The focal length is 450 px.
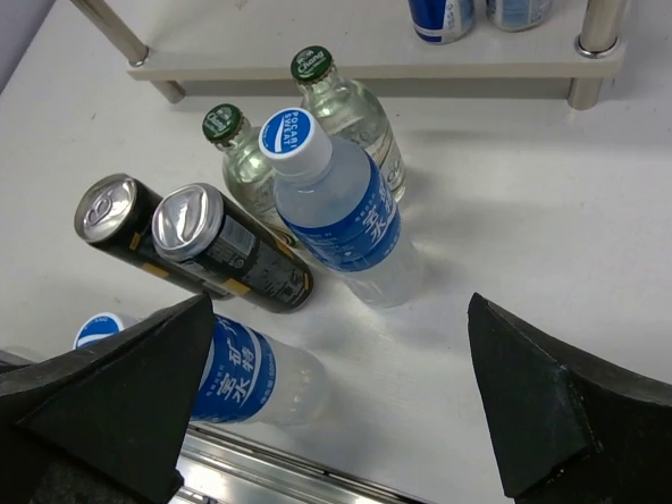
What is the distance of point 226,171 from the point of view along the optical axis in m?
0.318

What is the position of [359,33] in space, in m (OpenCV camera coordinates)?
(0.022, -0.203, 0.412)

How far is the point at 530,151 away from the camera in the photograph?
1.254 feet

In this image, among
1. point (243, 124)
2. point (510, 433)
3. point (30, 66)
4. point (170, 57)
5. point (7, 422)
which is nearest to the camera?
point (7, 422)

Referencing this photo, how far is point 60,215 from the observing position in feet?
1.833

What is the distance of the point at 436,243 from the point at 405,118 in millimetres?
139

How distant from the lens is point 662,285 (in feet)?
1.022

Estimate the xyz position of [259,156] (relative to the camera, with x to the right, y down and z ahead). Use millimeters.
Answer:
(-51, -64, 298)

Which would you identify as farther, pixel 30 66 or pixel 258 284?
pixel 30 66

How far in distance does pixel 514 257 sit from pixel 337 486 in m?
0.227

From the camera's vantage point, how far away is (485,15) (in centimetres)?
36.9

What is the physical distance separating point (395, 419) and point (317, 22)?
1.222ft

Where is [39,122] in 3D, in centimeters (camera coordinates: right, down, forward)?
(-42.4, -18.6, 64.7)

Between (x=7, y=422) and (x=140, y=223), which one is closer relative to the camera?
(x=7, y=422)

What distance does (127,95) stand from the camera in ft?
1.970

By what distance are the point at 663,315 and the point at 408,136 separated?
0.849ft

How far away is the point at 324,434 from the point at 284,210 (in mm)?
204

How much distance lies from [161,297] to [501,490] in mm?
352

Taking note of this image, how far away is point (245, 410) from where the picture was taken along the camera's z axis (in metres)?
0.263

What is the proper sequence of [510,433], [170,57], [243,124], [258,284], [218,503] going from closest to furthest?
[510,433], [243,124], [258,284], [218,503], [170,57]

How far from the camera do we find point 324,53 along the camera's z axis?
0.893ft

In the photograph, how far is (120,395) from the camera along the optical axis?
9.4cm

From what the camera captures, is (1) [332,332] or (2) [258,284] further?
(1) [332,332]
